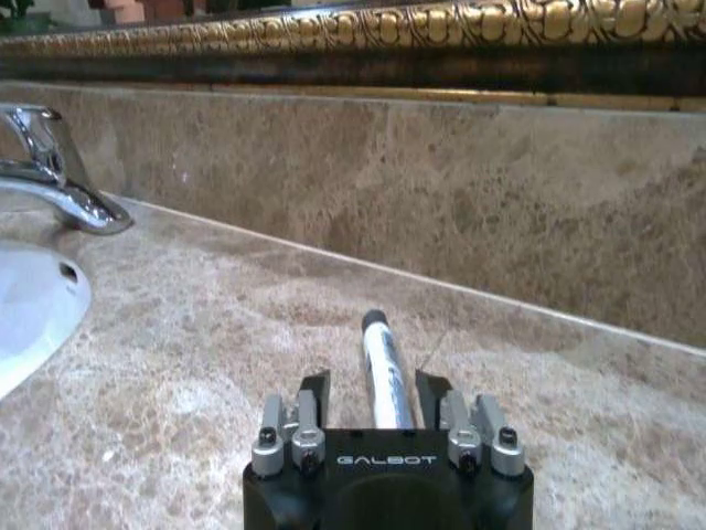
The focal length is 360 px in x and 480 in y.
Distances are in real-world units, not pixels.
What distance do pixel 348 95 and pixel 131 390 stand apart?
0.253 meters

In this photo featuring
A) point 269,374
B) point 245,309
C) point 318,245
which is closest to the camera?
point 269,374

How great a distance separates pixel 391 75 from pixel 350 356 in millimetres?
180

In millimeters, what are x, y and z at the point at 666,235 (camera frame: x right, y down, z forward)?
(216, -19, 246)

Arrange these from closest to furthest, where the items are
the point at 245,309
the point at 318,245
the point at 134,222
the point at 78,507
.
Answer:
the point at 78,507 < the point at 245,309 < the point at 318,245 < the point at 134,222

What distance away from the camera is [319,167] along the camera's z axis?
1.210ft

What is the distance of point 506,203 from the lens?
0.291 metres

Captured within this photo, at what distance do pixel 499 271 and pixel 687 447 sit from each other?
0.482 feet

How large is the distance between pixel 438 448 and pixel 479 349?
15.0cm

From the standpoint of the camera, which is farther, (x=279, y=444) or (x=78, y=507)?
(x=78, y=507)

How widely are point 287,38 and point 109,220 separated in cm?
31.7

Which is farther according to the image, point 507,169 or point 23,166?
point 23,166

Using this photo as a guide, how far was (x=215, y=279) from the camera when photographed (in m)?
0.365

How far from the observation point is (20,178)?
0.426m

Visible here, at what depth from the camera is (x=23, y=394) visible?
261 mm

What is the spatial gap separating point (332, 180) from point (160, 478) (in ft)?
0.795

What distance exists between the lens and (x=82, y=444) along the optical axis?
0.739 feet

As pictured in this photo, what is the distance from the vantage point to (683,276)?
249 millimetres

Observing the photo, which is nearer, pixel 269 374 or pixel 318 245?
pixel 269 374

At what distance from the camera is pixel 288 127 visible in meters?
0.372

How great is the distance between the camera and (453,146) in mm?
298

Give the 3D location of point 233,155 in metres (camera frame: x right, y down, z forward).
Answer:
(-0.143, -0.104, 0.420)

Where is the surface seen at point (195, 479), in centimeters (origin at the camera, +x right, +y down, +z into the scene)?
(-9.1, 8.9, 20.4)
